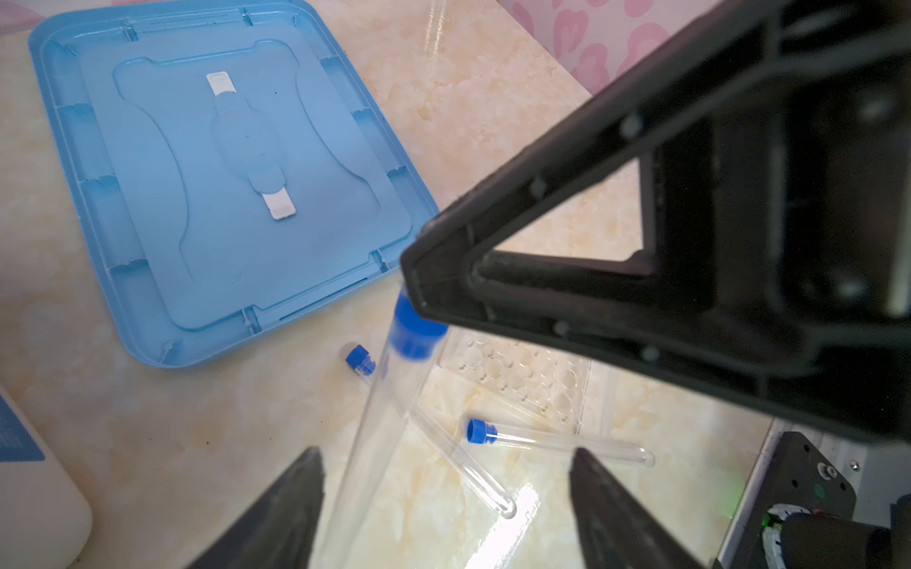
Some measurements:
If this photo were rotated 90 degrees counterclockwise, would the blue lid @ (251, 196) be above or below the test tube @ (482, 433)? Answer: Below.
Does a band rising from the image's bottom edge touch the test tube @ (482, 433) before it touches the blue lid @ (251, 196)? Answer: Yes.
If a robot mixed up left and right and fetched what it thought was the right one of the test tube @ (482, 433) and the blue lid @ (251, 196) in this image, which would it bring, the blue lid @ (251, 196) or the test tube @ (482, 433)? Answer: The blue lid.
